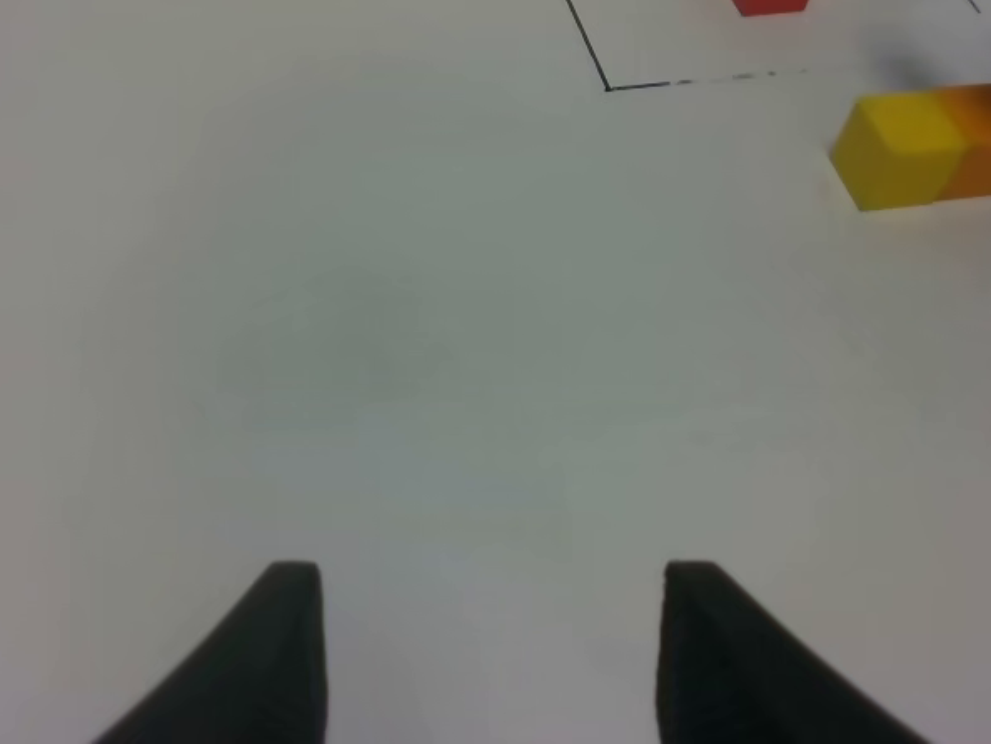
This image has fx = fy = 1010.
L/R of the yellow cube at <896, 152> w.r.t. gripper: right
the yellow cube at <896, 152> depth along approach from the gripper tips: 37 centimeters
